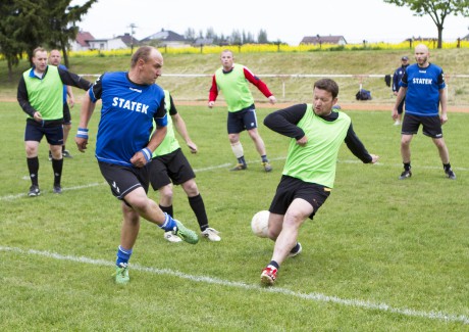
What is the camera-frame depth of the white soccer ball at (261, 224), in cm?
638.7
